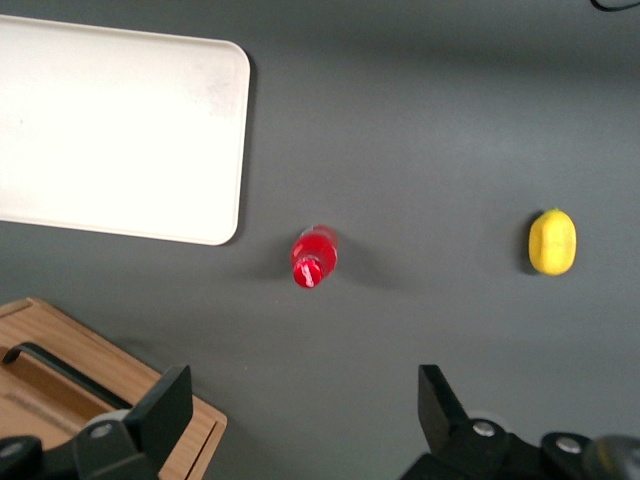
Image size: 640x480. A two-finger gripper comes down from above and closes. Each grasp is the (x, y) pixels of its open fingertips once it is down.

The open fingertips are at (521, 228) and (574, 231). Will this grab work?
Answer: Yes

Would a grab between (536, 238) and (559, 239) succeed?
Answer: No

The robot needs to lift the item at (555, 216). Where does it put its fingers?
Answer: [[515, 242], [579, 243]]

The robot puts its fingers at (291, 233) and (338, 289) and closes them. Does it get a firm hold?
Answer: Yes

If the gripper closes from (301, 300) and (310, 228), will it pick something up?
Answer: Yes

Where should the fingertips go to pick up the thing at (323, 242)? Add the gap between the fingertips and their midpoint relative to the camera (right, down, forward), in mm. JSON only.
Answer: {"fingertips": [[278, 275], [341, 251]], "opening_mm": 68, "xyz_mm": [-15, 23, 389]}

